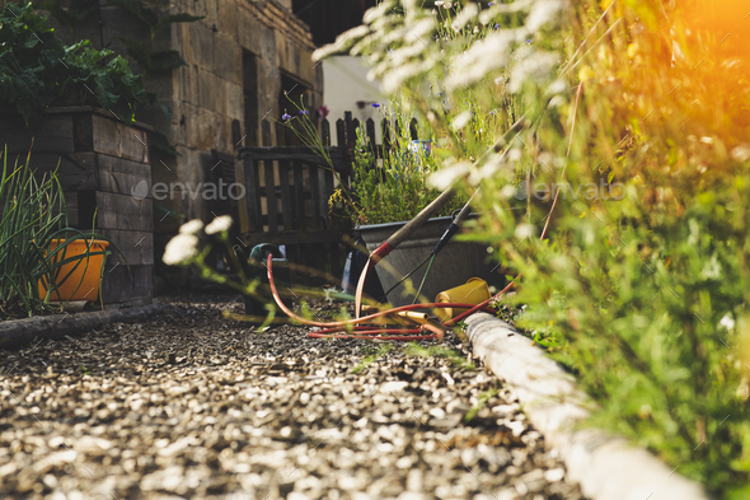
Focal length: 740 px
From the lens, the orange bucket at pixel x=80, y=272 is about 301 cm away.
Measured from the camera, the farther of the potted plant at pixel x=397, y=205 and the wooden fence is the wooden fence.
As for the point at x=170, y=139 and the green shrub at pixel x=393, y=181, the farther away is the point at x=170, y=139.
